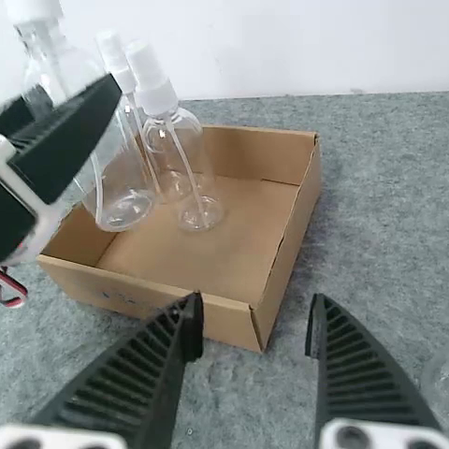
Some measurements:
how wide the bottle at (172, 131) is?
41 mm.

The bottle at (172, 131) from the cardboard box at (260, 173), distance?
110 mm.

